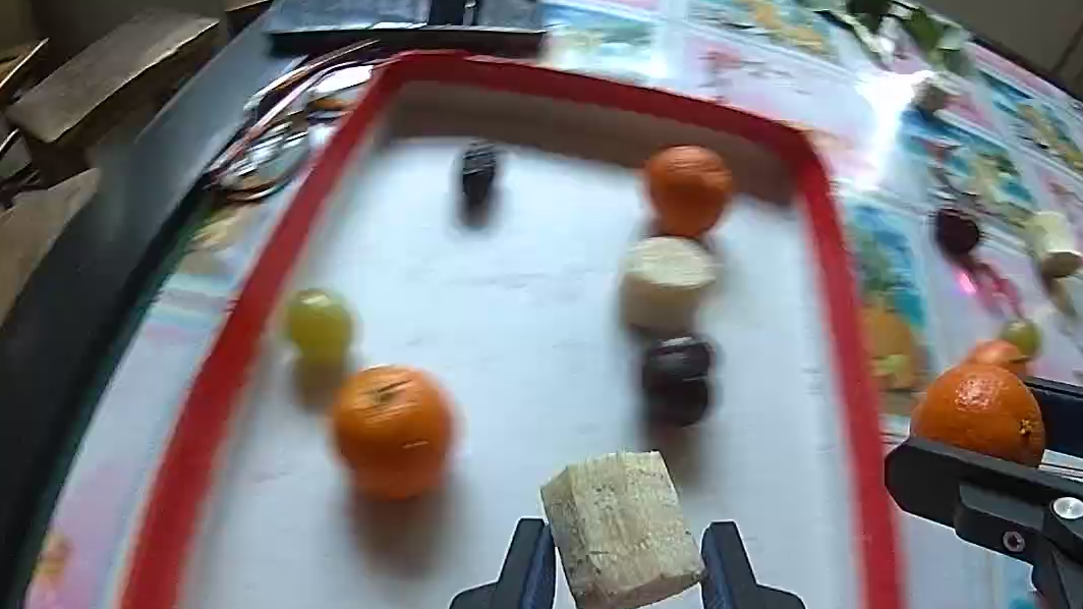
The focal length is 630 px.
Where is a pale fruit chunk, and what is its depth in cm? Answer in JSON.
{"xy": [614, 512], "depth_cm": 11.1}
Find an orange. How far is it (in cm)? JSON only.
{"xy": [388, 416], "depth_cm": 15.0}
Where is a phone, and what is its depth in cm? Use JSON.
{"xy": [490, 15], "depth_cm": 31.3}
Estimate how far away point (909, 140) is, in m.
0.359
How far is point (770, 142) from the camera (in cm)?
27.7
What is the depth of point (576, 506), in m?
0.111
